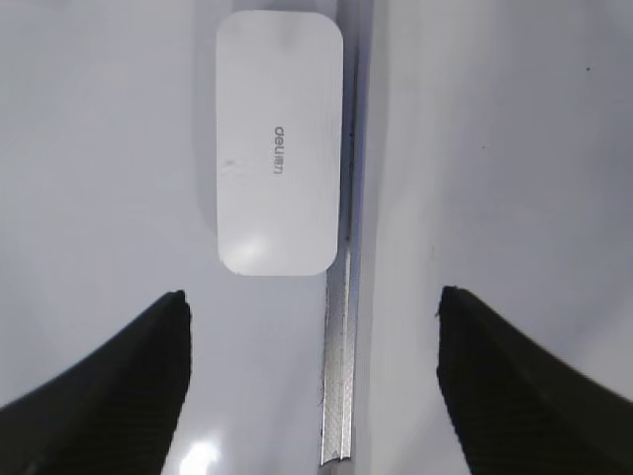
Q: distance between the eraser at (279, 143) and the spot at (106, 440)? I need it in mm. Tell me briefly. -> Roughly 184 mm in a straight line.
Which one is farther, camera-wise: the spot at (209, 266) or the eraser at (279, 143)? Tell me briefly. -> The spot at (209, 266), by depth.
does the spot at (106, 440) sit further than 110 mm away from the lens -> No.
Work out how far the spot at (486, 65) is from the camera's viewpoint. I need it in mm. Tell me briefly. -> Depth: 280 mm.
What's the camera's distance to the spot at (190, 108)? I need it in mm. Tell me briefly. -> Maybe 269 mm.
